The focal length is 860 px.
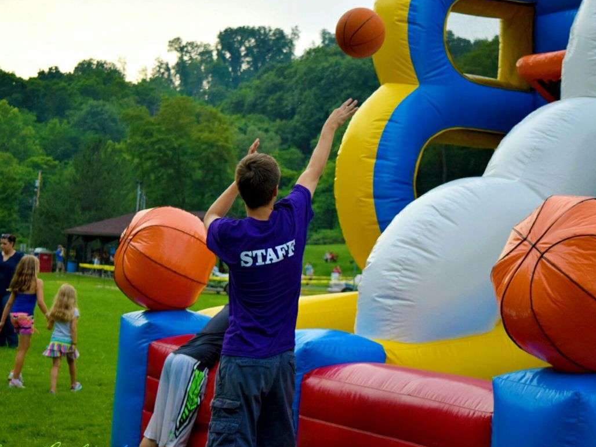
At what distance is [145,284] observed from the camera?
4200 mm

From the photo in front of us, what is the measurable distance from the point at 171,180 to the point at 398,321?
37.5m

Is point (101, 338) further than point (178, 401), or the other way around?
point (101, 338)

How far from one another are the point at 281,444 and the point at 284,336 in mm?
352

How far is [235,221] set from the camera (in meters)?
2.74

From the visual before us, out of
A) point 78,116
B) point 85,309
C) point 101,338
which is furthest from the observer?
point 78,116

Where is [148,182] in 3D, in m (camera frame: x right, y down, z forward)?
(-7.15, -1.94, 41.03)

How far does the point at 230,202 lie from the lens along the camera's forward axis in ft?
10.3

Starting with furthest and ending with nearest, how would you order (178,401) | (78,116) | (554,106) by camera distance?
(78,116) → (554,106) → (178,401)

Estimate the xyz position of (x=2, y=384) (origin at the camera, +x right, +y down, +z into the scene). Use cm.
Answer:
(-240, 130, 700)

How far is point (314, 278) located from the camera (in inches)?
1148

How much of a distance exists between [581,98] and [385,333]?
1505 millimetres

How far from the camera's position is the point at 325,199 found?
41356mm

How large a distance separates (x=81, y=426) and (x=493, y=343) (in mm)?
2953

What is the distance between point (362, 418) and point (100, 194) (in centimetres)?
3596

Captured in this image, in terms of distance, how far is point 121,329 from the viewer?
4461 mm

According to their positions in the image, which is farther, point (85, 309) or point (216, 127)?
point (216, 127)

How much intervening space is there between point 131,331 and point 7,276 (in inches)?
187

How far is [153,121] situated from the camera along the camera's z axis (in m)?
41.0

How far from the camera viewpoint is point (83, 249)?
32.6 meters

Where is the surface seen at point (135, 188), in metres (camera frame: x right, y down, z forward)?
(-8.14, -1.78, 43.17)

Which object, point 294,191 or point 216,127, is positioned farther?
point 216,127

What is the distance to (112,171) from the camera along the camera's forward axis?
3899 centimetres
